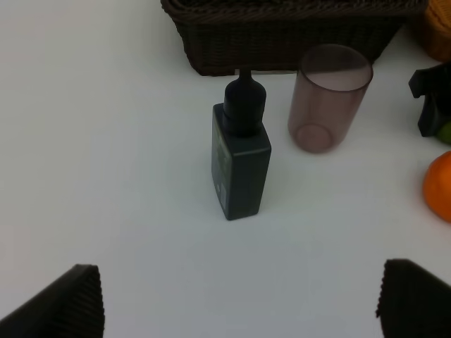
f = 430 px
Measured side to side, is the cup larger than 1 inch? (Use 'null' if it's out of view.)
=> yep
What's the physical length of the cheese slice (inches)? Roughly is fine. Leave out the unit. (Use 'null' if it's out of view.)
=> null
